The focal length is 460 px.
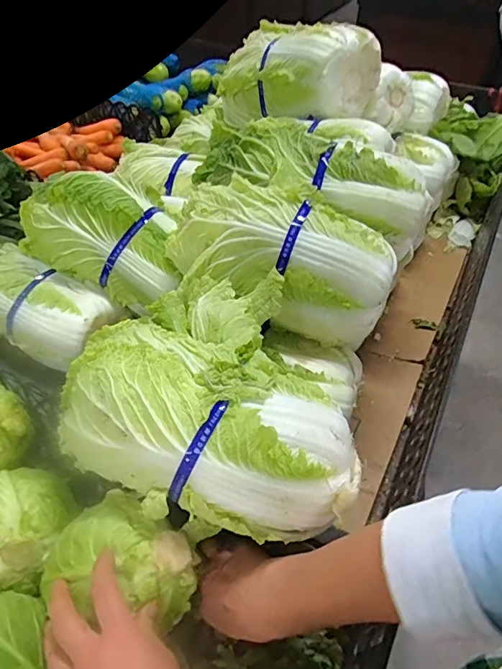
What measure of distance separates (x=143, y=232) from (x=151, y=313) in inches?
5.55

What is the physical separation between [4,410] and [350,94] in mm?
778

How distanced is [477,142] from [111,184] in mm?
804

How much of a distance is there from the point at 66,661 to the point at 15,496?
6.95 inches

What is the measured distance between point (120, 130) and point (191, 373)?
106.6 centimetres

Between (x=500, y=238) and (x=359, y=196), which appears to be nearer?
(x=359, y=196)

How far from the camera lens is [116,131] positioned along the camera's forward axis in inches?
48.78

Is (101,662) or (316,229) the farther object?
(316,229)

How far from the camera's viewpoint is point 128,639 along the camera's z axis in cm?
34.7

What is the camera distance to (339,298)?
532 mm

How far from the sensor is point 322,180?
62.5 centimetres

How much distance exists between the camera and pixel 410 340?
2.495 ft

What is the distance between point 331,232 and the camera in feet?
1.758

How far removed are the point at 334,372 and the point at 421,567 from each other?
11.08 inches

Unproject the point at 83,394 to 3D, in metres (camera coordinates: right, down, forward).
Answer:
(-0.159, 0.057, 0.433)

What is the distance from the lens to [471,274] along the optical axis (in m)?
0.798

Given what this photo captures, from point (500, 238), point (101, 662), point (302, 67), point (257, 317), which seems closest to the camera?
point (101, 662)

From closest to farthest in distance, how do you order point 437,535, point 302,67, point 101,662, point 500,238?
point 437,535 < point 101,662 < point 302,67 < point 500,238

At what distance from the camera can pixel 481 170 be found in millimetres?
1011

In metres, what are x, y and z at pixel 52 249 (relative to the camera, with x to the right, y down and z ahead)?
(-0.291, -0.125, 0.670)

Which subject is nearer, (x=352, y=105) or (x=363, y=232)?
(x=363, y=232)

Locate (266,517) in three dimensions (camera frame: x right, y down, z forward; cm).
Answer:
(1.4, 16.1, 40.3)

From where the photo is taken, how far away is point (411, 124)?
1013 mm
